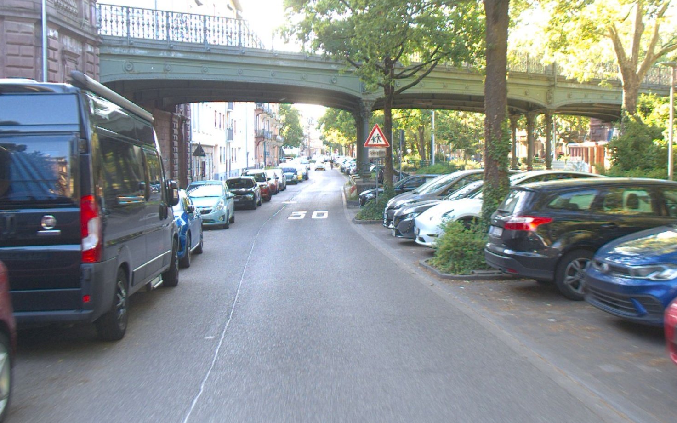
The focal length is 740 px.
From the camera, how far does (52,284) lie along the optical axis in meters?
6.75

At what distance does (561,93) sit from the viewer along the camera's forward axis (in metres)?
43.5

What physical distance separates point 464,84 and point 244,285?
29.6 meters

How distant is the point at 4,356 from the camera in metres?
4.89

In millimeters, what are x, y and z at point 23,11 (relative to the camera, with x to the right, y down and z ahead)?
(-9321, -5633, 21744)

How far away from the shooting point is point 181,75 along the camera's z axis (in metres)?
29.2

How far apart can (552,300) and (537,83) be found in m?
34.8

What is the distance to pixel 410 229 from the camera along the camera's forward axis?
17011 mm

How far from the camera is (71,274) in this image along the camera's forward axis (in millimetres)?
6741

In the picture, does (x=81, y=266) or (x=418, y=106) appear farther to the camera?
(x=418, y=106)

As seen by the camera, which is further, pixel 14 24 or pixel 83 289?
pixel 14 24

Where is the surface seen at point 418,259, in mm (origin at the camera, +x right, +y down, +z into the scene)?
(1478, 847, 13822)

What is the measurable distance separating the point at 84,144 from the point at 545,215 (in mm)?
5812

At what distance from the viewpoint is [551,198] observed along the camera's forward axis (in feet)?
32.0

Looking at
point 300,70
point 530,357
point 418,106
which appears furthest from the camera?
point 418,106

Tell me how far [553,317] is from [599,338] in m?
1.05

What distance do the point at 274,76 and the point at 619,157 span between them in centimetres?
1556

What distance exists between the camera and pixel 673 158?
23505mm

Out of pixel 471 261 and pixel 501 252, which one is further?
pixel 471 261

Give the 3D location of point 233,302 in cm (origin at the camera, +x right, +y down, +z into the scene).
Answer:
(-136, 112, 968)

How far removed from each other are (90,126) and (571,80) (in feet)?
134

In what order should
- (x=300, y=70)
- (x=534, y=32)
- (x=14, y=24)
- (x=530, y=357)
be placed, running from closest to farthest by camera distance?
1. (x=530, y=357)
2. (x=14, y=24)
3. (x=534, y=32)
4. (x=300, y=70)

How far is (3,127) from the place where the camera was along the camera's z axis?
6695mm
